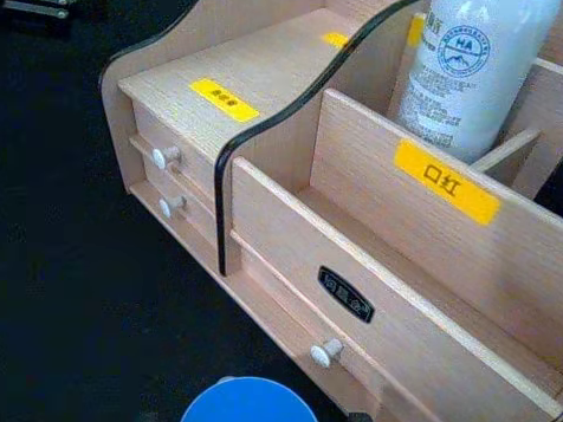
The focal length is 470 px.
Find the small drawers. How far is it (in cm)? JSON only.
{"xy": [329, 352], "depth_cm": 22.5}
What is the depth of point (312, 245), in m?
0.198
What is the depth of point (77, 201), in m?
0.332
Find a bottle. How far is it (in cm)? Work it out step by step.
Pixel: (477, 67)
Edge pixels: (421, 34), (522, 84)
Size in pixels = sqrt((522 - 421)**2 + (84 - 34)**2) = 113 px
True size ~ 4.5 cm
Depth = focal length * true size / size in pixels = 470 * 4.5 / 113 = 18.7 cm
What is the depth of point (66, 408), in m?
0.235
